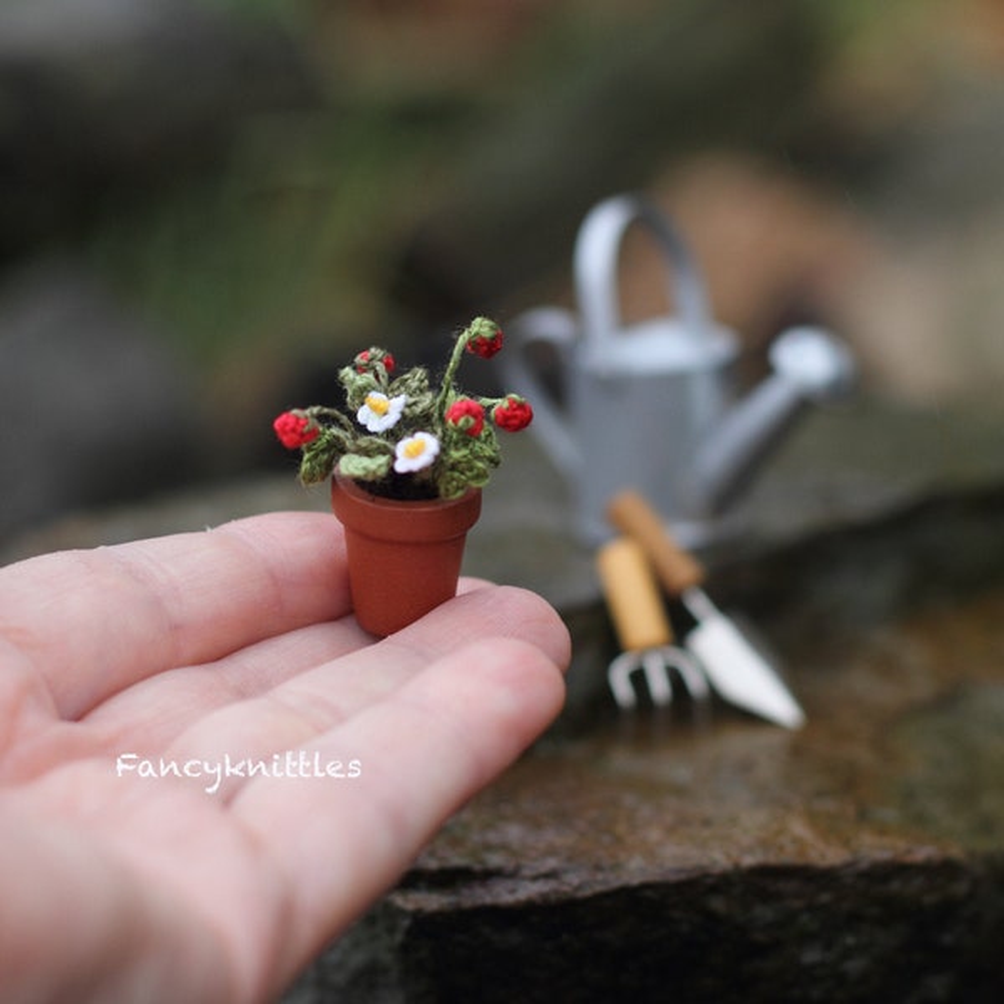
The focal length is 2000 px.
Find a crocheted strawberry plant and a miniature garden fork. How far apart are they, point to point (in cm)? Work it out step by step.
Crocheted strawberry plant: pixel (405, 425), depth ≈ 25.5 cm
Miniature garden fork: pixel (643, 630), depth ≈ 31.0 cm
Difference across the image ≈ 4.5 cm
Depth difference = 31.0 − 25.5 = 5.5 cm
Total distance = √(difference across the image² + depth difference²) = √(4.5² + 5.5²) = 7.1 cm
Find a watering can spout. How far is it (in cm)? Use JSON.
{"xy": [767, 417], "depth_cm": 33.5}
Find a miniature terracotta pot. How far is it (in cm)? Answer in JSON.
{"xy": [400, 553], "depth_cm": 25.3}
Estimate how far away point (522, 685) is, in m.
0.234
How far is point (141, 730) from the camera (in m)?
0.240
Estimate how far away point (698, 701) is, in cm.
32.7
